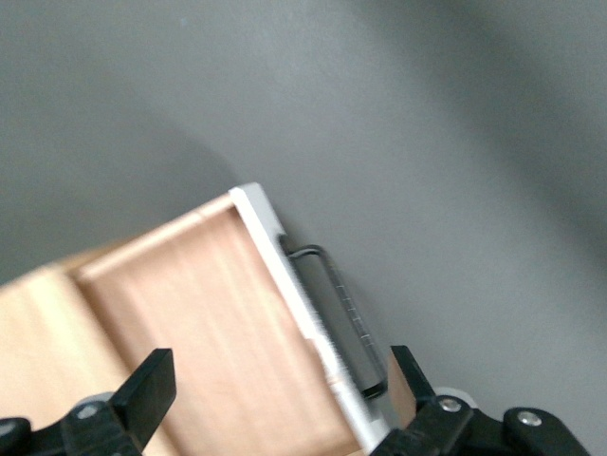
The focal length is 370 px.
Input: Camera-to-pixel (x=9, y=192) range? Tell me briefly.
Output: The range from the camera to pixel (x=9, y=192) is 52.5 cm.
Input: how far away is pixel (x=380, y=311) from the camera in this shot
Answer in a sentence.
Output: The estimated depth of pixel (x=380, y=311) from the camera is 49.7 cm.
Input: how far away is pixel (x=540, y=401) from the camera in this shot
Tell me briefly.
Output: The camera sees pixel (x=540, y=401) at a depth of 49.5 cm.
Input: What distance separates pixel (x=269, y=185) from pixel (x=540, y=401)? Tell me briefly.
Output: The Euclidean distance from pixel (x=269, y=185) to pixel (x=540, y=401) measures 46.7 cm.
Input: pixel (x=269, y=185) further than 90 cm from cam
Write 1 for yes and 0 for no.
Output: 0
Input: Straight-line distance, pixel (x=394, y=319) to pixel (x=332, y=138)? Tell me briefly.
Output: The distance of pixel (x=394, y=319) from pixel (x=332, y=138) is about 25.4 cm.
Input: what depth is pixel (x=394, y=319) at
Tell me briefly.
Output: Pixel (x=394, y=319) sits 49.7 cm from the camera.
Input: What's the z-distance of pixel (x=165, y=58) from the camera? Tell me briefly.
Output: The scene depth at pixel (x=165, y=58) is 46.1 cm.
